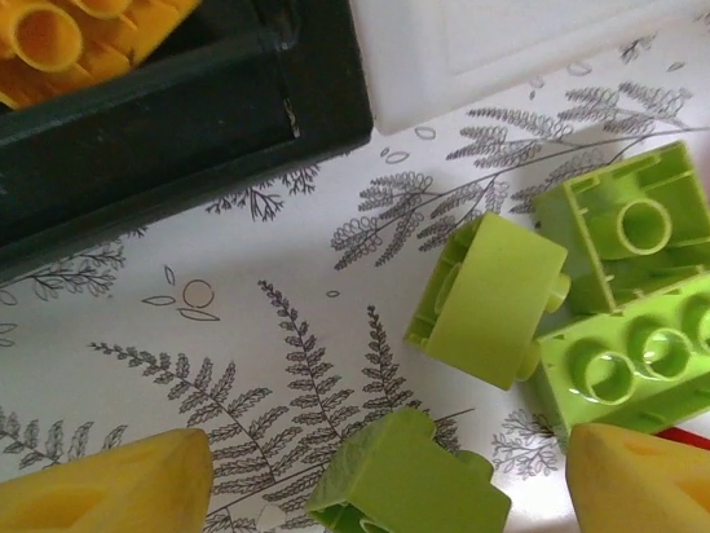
1. How much more depth does point (x=602, y=157) have than point (x=508, y=53), in centimetres? Leave out the unit.
3.4
2. How much more depth does point (x=357, y=351) have than point (x=17, y=162), in centimetres? Leave out the unit.
4.2
3. Checking: how far is point (x=442, y=348) from my camera right now, in centimetres? Leave out the unit.
9.9
4. Please compute the straight-line distance between point (x=17, y=162) and point (x=508, y=53). Report lengths in centimetres. Leave out the unit.
9.3
5. Are the camera and point (x=652, y=339) separated by more than 20 centimetres? True or false?
false
6. what is distance of point (x=181, y=424) to the camera
Report lengths in centimetres. Leave out the unit.
12.6
7. What is the Euclidean distance between point (x=652, y=339) and point (x=357, y=351), in centimetres? Leave out the unit.
7.2
